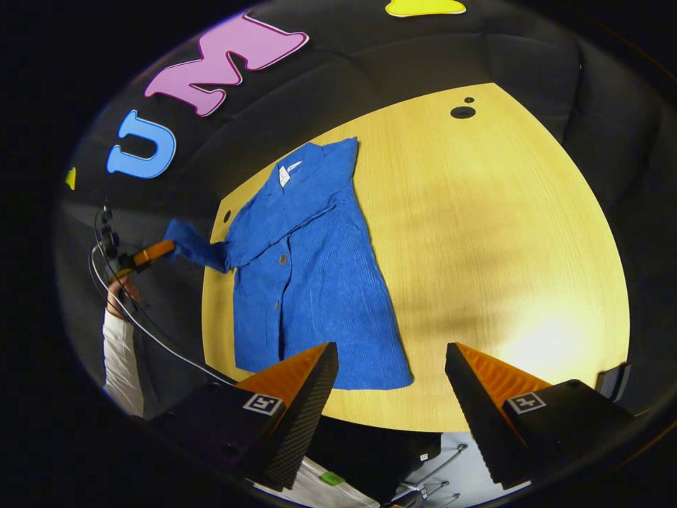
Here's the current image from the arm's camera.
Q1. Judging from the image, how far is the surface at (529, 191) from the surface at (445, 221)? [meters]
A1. 0.142 meters

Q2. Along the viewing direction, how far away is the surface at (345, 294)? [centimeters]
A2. 35.4 centimeters

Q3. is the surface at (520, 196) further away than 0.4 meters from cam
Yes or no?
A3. no

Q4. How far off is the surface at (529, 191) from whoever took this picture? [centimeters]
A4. 22.0 centimeters

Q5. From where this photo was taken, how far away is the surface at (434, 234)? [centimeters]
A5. 29.9 centimeters

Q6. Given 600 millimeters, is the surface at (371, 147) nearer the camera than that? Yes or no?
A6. yes

